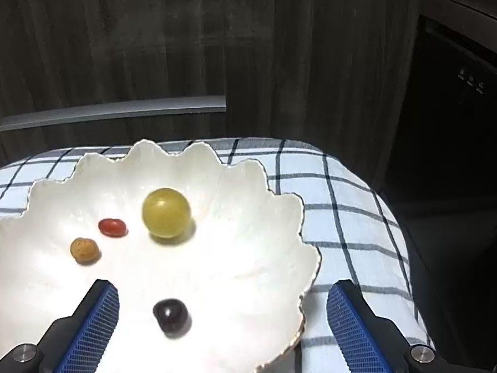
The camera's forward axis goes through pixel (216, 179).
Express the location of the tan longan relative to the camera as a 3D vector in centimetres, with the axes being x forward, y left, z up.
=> (30.2, 13.1, -5.7)
